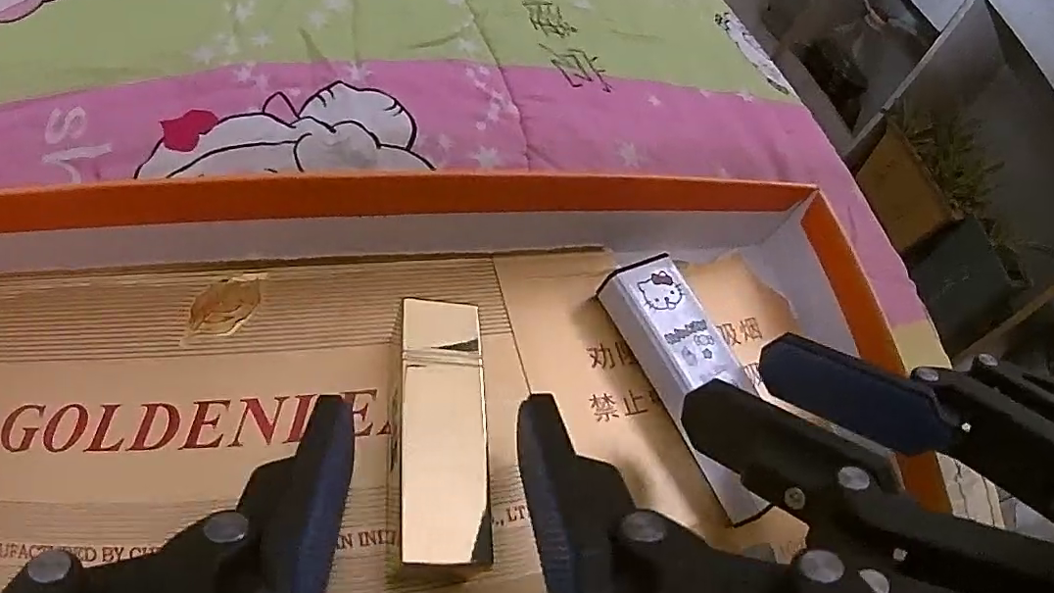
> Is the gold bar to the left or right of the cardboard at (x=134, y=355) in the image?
right
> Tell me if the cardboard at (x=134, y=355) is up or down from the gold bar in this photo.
up
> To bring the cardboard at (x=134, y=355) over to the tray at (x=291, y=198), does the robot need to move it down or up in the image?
up
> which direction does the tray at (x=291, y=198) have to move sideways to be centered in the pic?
right
